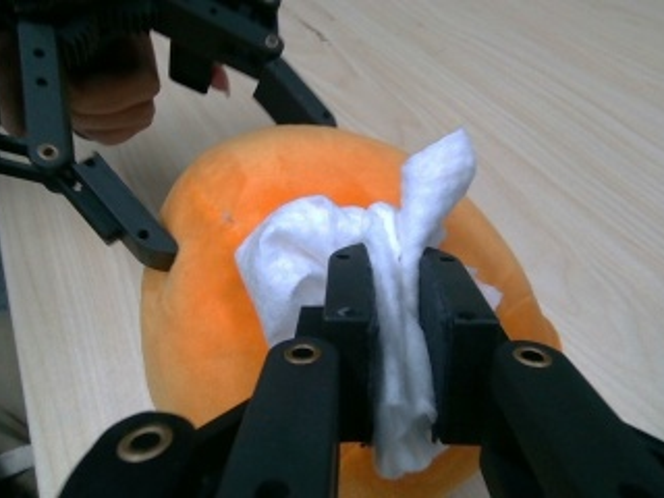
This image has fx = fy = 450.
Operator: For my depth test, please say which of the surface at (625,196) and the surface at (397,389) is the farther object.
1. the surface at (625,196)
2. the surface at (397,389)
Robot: 1
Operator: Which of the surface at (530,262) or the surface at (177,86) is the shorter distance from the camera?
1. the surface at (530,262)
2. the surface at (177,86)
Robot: 1
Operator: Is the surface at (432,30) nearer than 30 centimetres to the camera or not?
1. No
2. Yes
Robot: 1
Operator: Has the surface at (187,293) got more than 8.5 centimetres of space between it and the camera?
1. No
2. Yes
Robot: 2
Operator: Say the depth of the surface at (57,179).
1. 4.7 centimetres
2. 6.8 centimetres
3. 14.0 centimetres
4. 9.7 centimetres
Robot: 3
